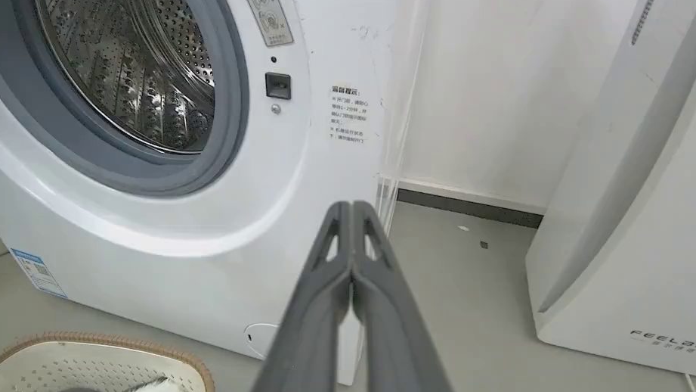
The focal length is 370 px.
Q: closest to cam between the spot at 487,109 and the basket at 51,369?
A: The basket at 51,369
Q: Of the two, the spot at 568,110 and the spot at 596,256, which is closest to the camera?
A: The spot at 596,256
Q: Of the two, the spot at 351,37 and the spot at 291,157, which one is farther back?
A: The spot at 291,157
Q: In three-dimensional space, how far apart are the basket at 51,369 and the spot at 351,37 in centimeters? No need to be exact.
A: Around 58 cm
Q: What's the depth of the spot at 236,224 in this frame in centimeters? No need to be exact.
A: Around 45 cm
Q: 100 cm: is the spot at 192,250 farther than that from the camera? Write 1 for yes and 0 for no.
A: 0
